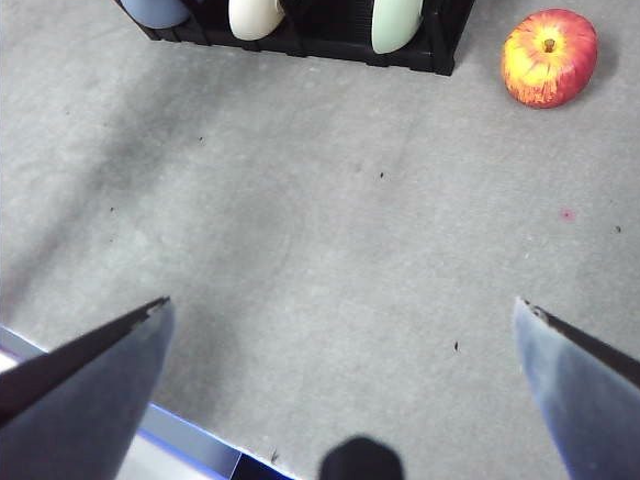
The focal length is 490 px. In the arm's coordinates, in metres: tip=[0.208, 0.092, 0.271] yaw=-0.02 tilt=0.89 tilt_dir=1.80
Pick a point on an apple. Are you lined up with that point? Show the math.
Apple: pixel (548, 57)
Going straight down, the gripper lands at: (457, 415)
Gap right in the picture: about 0.096 m
Gap up in the picture: about 0.242 m
Picture right, in the arm's axes = (cos(yaw), sin(yaw)) = (cos(-0.02), sin(-0.02)) = (1.000, -0.020)
Picture up, in the arm's axes = (-sin(yaw), cos(yaw)) = (0.020, 1.000)
Move = gap right * picture right + gap up * picture up = 0.096 * (1.000, -0.020) + 0.242 * (0.020, 1.000) = (0.101, 0.240) m
New position = tip + move = (0.208, 0.092) + (0.101, 0.240) = (0.309, 0.332) m
Length of the move = sqrt(0.101^2 + 0.240^2) = 0.260 m
Lined up (within 0.02 m)? 0.260 >= 0.02, so no
